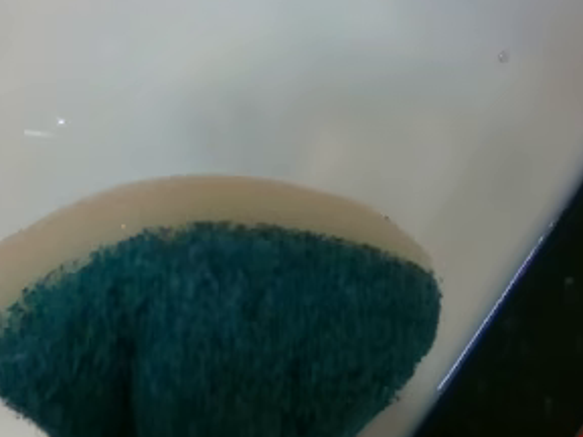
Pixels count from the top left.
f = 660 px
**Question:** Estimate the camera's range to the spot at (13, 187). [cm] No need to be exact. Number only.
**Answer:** 14

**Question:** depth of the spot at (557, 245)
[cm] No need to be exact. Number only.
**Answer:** 18

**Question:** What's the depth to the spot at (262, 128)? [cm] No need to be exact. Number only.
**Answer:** 16

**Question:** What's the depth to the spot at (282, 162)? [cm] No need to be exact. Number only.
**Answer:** 16

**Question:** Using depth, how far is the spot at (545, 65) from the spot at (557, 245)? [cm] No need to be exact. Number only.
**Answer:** 5

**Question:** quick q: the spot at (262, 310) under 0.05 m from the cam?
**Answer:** No

